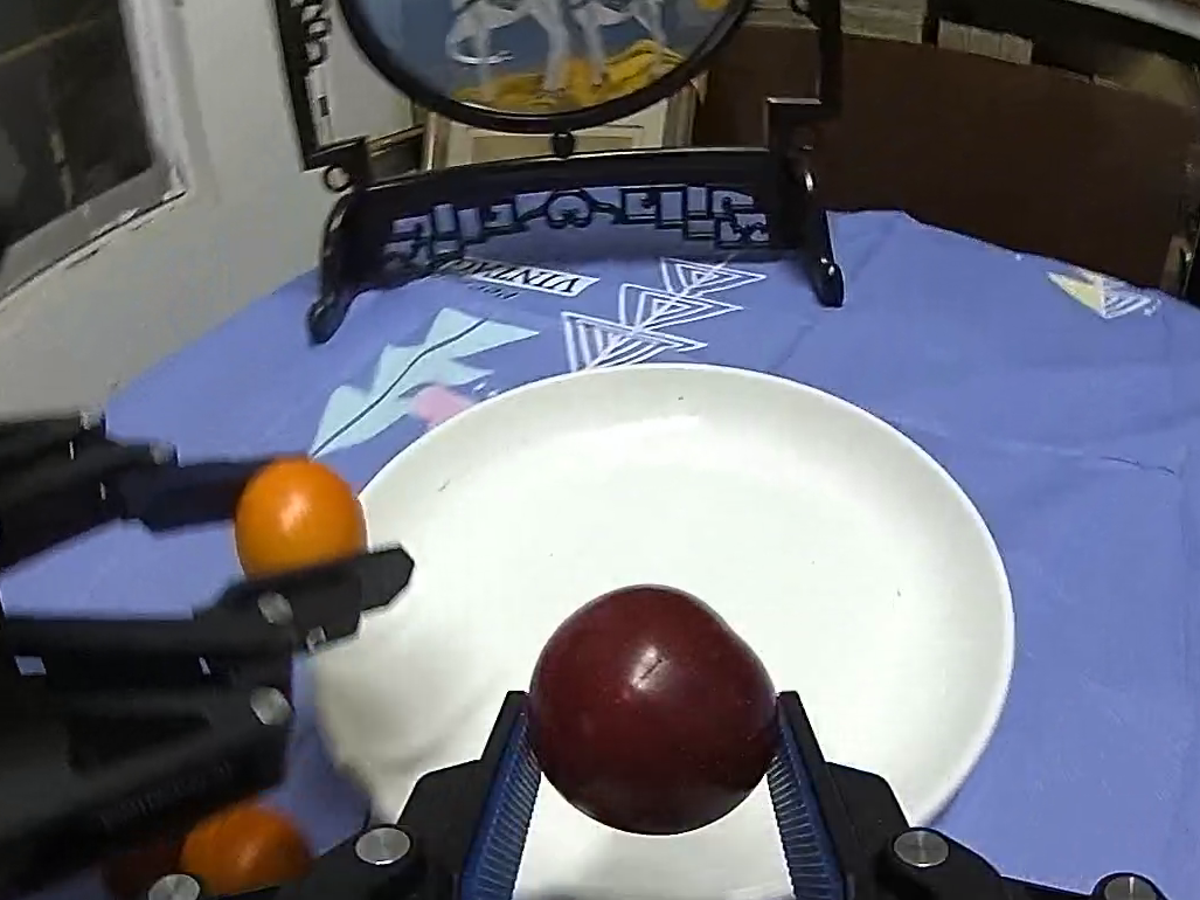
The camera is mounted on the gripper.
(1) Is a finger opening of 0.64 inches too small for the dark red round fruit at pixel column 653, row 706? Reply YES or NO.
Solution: YES
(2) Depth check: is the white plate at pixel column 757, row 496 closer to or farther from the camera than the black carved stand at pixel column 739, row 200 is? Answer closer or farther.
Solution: closer
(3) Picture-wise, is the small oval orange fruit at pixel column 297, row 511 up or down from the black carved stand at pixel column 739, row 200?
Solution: down
